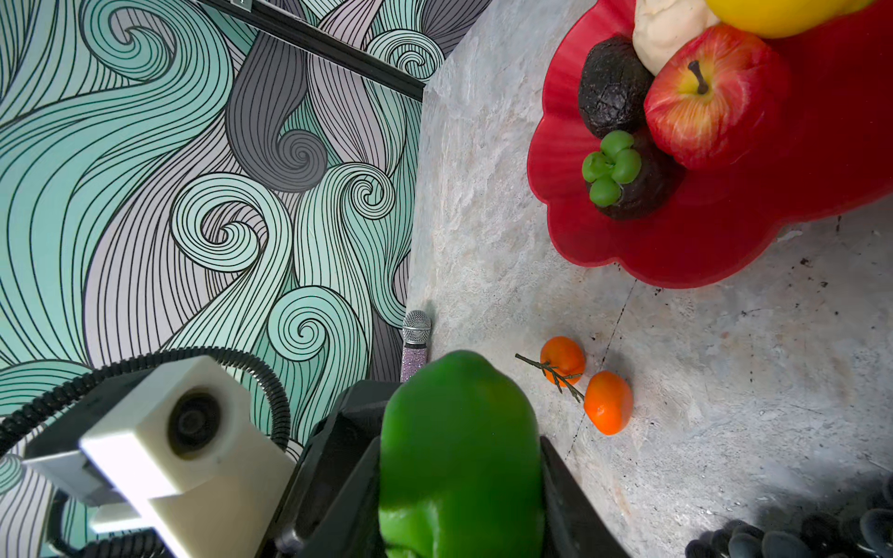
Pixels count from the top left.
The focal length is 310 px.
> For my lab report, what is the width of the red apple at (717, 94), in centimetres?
Looks like 7.0 cm.
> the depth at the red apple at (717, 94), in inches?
6.7 in or so.
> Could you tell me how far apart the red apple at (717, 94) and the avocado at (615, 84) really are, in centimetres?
About 8.5 cm, straight-line.
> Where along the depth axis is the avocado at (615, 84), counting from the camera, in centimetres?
The camera is 23.8 cm from the avocado at (615, 84).
